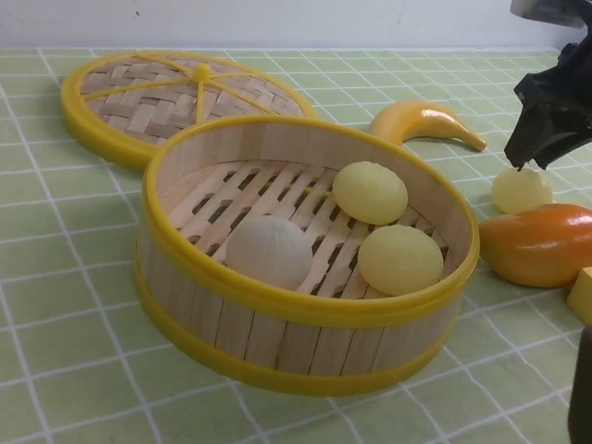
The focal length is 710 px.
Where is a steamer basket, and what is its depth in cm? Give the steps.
Pixel: (331, 339)
Opposite edges: (138, 234), (468, 278)
Span in the image = √((468 - 138)² + (278 - 234)²) = 333 px
True span ≈ 19.6 cm
Distance = focal length · true span / span in the image = 710 · 19.6 / 333 = 41.8 cm
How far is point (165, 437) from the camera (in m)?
0.357
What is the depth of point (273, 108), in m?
0.631
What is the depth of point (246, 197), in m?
0.501
